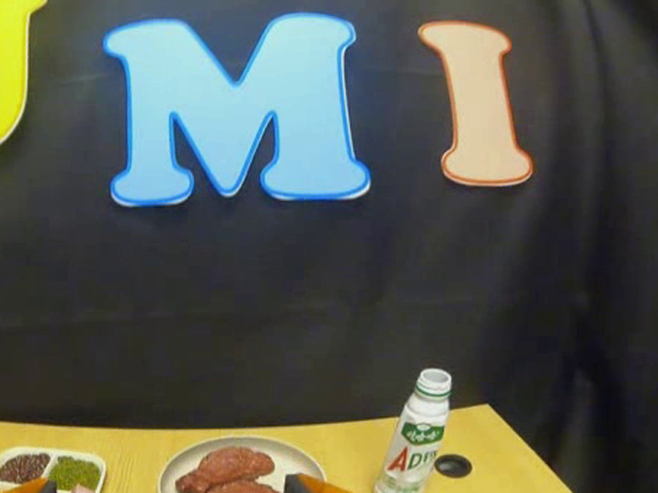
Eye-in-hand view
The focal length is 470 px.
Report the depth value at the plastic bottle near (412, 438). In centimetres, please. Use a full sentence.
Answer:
The z-distance from the camera to the plastic bottle near (412, 438) is 45.9 centimetres.
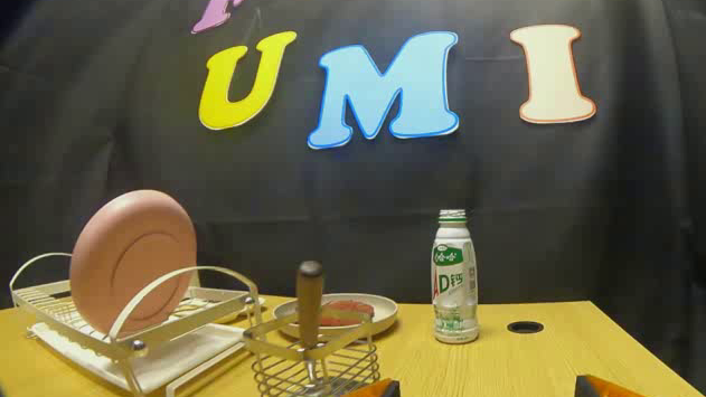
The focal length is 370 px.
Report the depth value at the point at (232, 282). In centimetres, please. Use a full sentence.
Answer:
The z-distance from the camera to the point at (232, 282) is 85.5 centimetres.
